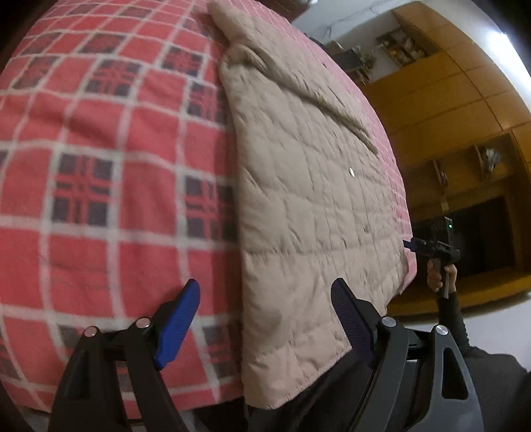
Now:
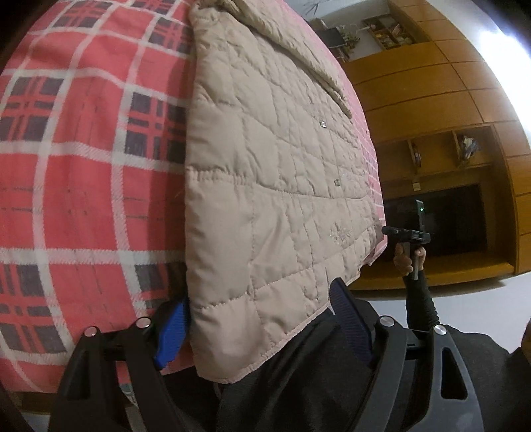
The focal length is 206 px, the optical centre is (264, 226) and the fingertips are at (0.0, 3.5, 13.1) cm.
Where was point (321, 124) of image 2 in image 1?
[350, 172]
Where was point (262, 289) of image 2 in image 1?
[300, 338]
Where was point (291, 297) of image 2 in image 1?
[323, 341]
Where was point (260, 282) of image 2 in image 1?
[298, 333]
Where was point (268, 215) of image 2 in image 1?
[307, 279]
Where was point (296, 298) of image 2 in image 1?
[328, 341]
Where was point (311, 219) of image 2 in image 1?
[342, 271]
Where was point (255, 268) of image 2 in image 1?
[295, 322]
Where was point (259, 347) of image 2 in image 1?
[295, 382]
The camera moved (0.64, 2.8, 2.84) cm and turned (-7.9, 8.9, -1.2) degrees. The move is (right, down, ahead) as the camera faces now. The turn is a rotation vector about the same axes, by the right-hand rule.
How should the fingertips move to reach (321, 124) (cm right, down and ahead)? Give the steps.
Match in image 1: (350, 172)
Lens distortion: too large to triangulate
Estimated depth ≈ 25.7 cm
Right of the camera ≈ 7.9 cm
Down from the camera ≈ -14.4 cm
Offset = (right, down, depth) - fingertips = (7.9, -14.4, 25.7) - (0.0, 3.5, 13.1) = (7.9, -17.9, 12.6) cm
Between the fingers? no
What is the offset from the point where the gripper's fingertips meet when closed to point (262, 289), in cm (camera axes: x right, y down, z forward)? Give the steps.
Match in image 1: (300, 338)
Lens distortion: too large to triangulate
Estimated depth ≈ 13.0 cm
Right of the camera = (x - centre x) × depth / focal length = (262 - 264) × 13.0 / 206 = -0.1 cm
Down from the camera = (y - centre y) × depth / focal length = (289 - 226) × 13.0 / 206 = 4.0 cm
Offset = (right, down, depth) - fingertips = (-0.1, 4.0, 13.0) - (0.0, 3.5, 13.1) = (-0.1, 0.5, -0.1) cm
Between the fingers? yes
